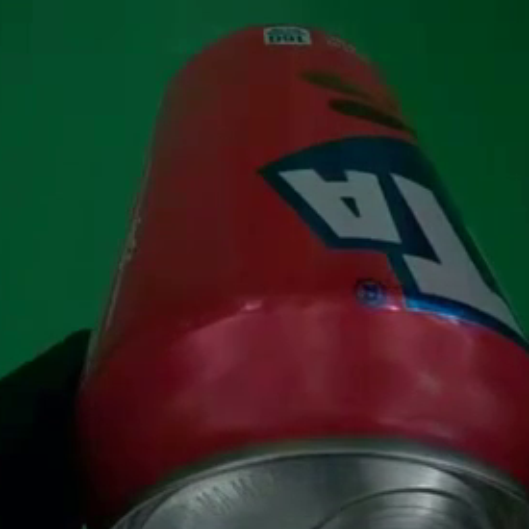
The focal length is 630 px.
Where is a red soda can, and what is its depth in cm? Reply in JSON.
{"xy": [324, 266], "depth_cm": 7.3}
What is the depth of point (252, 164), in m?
0.093
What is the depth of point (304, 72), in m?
0.117
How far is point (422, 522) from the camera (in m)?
0.070
